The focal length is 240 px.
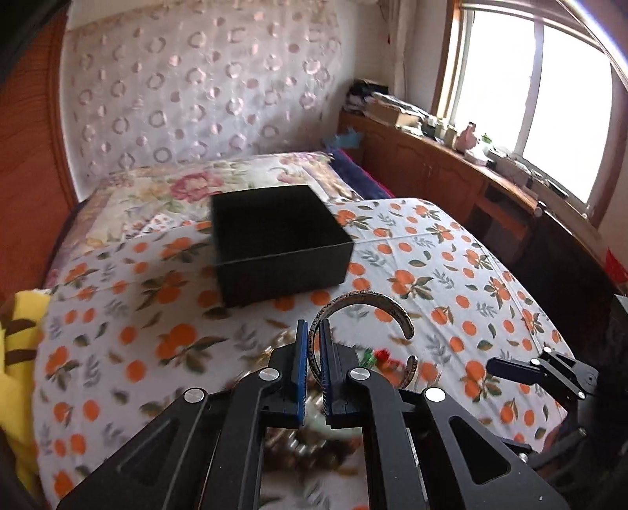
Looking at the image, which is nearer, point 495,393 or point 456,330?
point 495,393

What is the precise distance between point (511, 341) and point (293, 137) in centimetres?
216.9

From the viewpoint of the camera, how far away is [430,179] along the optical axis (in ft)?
4.374

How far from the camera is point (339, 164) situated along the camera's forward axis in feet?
4.177

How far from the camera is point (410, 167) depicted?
57.15 inches

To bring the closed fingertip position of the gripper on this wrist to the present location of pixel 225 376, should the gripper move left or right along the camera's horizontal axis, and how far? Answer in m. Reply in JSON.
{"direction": "left", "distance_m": 0.070}

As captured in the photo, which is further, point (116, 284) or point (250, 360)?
point (116, 284)

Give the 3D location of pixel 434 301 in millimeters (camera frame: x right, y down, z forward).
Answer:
(140, 40, 254)

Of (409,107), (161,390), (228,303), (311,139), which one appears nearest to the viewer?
(161,390)

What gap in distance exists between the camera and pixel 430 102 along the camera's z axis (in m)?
1.473

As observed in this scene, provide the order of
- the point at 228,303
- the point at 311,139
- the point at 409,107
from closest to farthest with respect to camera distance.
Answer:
the point at 228,303 < the point at 409,107 < the point at 311,139

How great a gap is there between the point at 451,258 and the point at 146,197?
113.3 centimetres

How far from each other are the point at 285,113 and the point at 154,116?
1.103 m

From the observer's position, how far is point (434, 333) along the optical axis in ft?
0.725

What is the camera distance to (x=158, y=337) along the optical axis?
0.182 m

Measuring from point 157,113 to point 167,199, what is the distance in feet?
3.764

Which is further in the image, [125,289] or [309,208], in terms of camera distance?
[309,208]

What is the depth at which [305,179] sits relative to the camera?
1092mm

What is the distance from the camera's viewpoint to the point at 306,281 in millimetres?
232

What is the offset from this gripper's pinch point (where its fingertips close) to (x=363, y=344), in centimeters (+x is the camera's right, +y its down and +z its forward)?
(4.5, 3.5, 7.7)

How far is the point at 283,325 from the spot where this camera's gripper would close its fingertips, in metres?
0.089

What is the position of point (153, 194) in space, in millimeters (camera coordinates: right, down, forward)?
(-725, -329, 883)

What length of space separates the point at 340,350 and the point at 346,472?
0.115m

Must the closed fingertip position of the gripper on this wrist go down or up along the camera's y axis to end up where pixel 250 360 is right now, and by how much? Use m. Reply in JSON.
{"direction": "down", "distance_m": 0.042}

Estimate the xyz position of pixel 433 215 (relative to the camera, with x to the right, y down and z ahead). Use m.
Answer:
(0.228, -0.097, 0.412)

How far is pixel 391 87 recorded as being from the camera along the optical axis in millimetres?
1599

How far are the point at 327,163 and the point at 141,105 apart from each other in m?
1.541
